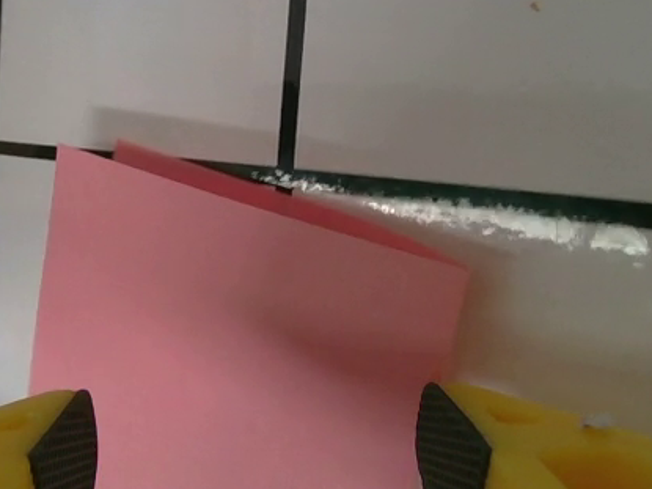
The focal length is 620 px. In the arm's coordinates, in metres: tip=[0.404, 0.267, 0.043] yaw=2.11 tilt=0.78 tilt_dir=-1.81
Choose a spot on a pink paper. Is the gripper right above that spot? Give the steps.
Pink paper: at (255, 348)
Going straight down, the gripper lands at: (336, 382)
Error right in the image ≈ -0.017 m
Error up in the image ≈ 0.004 m
Image right, in the arm's axes = (cos(yaw), sin(yaw)) = (cos(2.11), sin(2.11)) = (-0.513, 0.858)
Image up, in the arm's axes = (-sin(yaw), cos(yaw)) = (-0.858, -0.513)
Move = error right × image right + error up × image up = -0.017 × (-0.513, 0.858) + 0.004 × (-0.858, -0.513) = (0.005, -0.017) m
Target = tip + move = (0.404, 0.267) + (0.005, -0.017) = (0.409, 0.250) m
Length of the move = √(0.005² + (-0.017)²) = 0.018 m
Lined up (within 0.02 m)? 0.018 < 0.02, so yes
